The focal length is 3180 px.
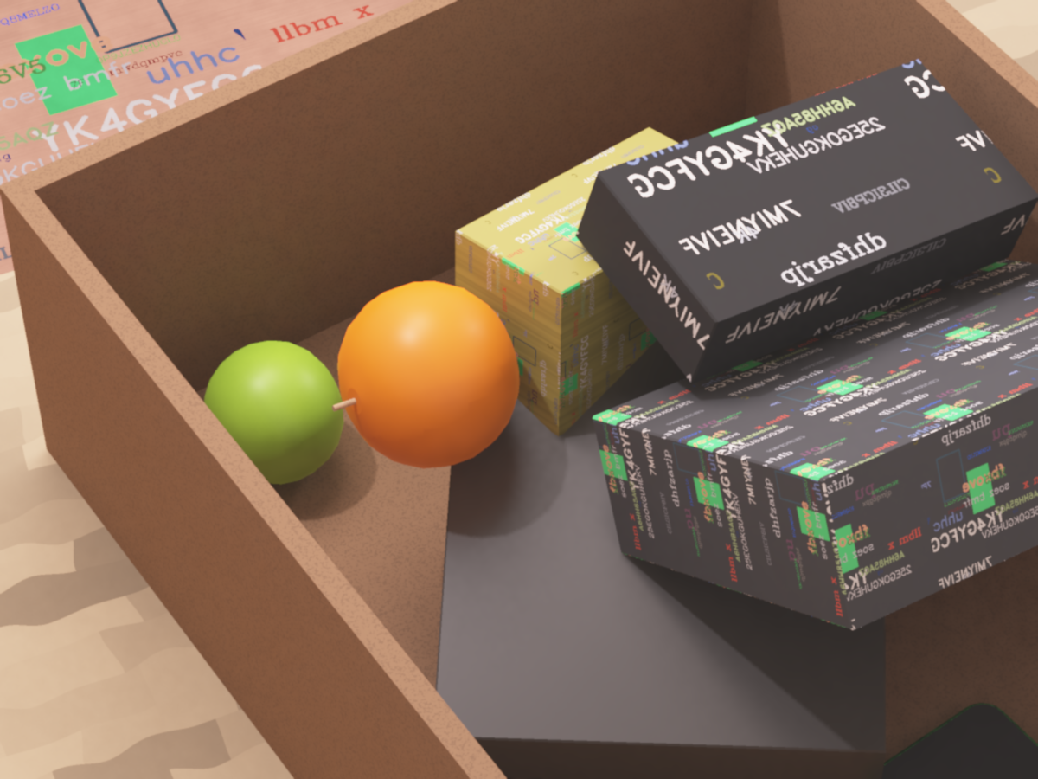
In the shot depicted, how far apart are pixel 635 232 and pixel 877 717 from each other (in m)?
0.22

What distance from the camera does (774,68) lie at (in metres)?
1.54

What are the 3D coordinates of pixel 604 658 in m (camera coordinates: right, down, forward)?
(0.035, 0.110, 1.301)

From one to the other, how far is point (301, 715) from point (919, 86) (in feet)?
1.25

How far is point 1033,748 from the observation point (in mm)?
1329

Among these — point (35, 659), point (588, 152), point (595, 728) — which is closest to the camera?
point (595, 728)

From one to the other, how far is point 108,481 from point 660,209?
278 millimetres

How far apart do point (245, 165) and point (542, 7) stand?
0.519 feet

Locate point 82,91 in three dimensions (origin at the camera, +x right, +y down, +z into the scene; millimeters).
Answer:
(-372, -254, 2705)

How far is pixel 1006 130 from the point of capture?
138.4cm

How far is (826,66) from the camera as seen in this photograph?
149.3 centimetres

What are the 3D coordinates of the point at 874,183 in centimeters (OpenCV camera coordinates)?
(14.9, -8.6, 132.8)

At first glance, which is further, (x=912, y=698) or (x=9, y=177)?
(x=9, y=177)

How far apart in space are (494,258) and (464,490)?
0.10m

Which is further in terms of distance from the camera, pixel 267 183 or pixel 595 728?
pixel 267 183

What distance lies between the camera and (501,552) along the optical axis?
132.5 centimetres

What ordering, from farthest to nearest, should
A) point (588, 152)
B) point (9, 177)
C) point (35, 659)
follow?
1. point (9, 177)
2. point (588, 152)
3. point (35, 659)

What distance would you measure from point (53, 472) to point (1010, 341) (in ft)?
1.46

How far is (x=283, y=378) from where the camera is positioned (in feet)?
4.58

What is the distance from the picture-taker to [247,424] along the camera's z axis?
1.39 m

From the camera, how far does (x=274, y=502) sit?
3.983 feet

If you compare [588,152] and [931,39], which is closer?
[931,39]

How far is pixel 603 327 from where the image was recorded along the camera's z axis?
4.381 feet
